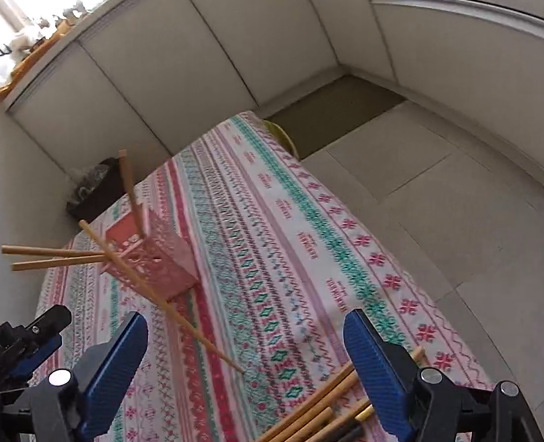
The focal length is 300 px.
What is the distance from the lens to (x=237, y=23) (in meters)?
0.928

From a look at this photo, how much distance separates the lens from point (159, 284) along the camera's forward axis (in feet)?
1.086

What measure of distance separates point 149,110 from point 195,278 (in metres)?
0.908

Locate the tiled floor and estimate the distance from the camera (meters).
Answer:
(472, 169), 0.639 meters

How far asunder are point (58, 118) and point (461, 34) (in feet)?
4.215

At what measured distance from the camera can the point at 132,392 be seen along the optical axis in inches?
11.09

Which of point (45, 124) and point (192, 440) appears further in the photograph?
point (45, 124)

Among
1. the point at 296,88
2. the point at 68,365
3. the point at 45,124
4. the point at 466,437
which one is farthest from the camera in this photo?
the point at 296,88

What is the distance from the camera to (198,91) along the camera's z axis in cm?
104.4

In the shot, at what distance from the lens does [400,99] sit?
941 millimetres

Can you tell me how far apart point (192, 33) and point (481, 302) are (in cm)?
114.6

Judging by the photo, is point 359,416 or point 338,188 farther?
point 338,188

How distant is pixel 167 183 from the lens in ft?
1.786

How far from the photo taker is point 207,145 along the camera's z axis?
56.6 centimetres

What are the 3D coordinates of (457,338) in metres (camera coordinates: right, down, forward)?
(0.147, 0.088, 0.190)

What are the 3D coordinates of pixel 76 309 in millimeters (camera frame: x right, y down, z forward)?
(-338, 151, 429)

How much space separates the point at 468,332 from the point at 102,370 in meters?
0.567

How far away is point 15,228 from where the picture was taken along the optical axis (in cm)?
63.8
